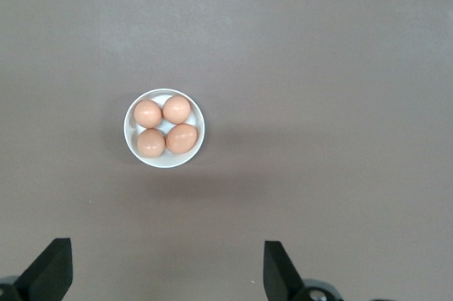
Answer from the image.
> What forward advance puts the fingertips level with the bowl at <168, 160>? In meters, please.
About 0.338 m.
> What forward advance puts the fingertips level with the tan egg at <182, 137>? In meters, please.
About 0.331 m.
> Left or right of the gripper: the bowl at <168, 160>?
Left.
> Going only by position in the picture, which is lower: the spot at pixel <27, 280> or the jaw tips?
The spot at pixel <27, 280>.
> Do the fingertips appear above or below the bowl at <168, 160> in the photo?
Below.
